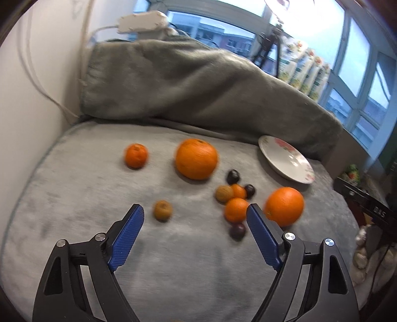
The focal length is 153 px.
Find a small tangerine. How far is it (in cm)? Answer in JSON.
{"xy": [136, 155], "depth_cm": 23.0}
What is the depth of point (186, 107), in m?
0.326
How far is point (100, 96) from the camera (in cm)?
26.0
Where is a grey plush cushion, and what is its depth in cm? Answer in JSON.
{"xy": [74, 198], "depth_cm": 16.3}
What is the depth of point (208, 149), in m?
0.238
